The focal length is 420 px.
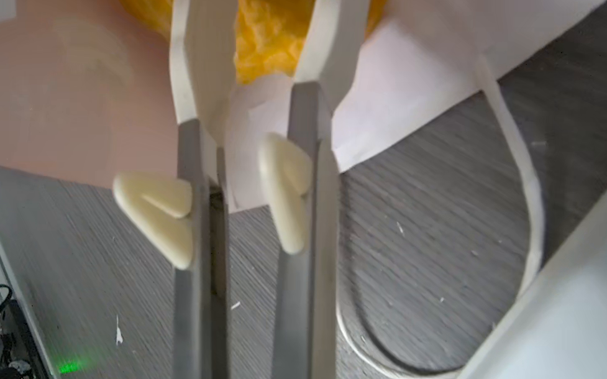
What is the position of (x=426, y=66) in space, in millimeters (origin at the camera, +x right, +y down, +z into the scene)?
(48, -47, 177)

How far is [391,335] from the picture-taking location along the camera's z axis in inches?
7.21

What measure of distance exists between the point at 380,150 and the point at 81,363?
0.308m

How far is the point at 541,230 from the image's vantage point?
0.154m

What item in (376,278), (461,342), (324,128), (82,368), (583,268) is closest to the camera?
(324,128)

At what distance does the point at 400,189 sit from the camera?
0.184 meters

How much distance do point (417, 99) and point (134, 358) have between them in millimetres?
252

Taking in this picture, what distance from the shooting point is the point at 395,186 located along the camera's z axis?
0.607ft

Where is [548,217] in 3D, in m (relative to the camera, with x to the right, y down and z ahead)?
(0.081, 0.009, 0.154)

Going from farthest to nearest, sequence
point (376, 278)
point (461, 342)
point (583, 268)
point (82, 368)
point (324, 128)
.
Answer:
point (82, 368), point (376, 278), point (461, 342), point (583, 268), point (324, 128)

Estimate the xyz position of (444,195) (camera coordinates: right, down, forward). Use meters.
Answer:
(0.054, 0.002, 0.173)

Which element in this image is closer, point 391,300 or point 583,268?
point 583,268

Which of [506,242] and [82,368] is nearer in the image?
[506,242]

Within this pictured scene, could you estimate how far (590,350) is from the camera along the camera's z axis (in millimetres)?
145

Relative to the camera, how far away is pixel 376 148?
18.9 centimetres

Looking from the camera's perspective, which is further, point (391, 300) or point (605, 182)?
point (391, 300)

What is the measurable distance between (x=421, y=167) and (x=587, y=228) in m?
0.058

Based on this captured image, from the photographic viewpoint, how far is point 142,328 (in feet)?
0.940

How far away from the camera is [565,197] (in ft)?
0.497

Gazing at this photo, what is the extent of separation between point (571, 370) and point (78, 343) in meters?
0.347

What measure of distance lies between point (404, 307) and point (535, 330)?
4.6 centimetres

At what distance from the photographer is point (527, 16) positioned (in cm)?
15.8
